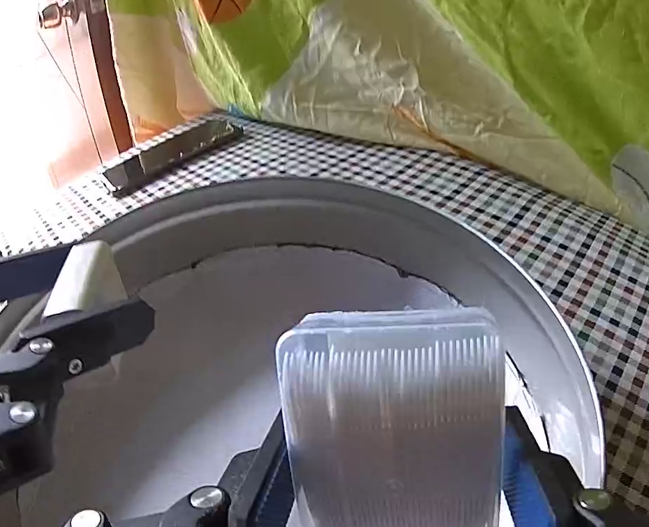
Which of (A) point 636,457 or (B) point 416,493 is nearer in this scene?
(B) point 416,493

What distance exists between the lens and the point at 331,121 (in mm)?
413

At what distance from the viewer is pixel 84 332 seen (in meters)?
0.121

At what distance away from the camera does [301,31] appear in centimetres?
37.7

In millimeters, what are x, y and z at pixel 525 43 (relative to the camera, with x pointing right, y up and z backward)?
(135, 163, -255)

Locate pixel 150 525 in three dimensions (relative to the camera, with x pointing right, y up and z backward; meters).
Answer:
(-0.037, -0.050, -0.069)

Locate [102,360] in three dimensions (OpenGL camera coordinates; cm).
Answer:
(-7.5, -3.0, -12.7)

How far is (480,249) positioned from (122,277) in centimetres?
20.1

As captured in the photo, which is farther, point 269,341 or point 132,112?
point 132,112

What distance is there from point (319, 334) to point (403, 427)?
0.029 metres

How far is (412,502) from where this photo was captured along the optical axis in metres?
0.087

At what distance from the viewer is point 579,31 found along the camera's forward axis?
21.7cm

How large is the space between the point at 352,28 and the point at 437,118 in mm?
115

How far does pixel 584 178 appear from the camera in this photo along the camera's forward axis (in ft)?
0.965

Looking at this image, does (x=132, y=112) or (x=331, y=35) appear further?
(x=132, y=112)

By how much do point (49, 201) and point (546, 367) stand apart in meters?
0.503

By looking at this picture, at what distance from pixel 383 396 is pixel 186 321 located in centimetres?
17.7

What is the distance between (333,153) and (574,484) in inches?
14.50

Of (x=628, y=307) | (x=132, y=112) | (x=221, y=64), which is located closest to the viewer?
(x=628, y=307)

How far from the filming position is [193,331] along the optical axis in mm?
233

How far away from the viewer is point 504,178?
34.0 centimetres

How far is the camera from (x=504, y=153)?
1.098 feet

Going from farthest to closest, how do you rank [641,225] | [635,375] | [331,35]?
[331,35]
[641,225]
[635,375]
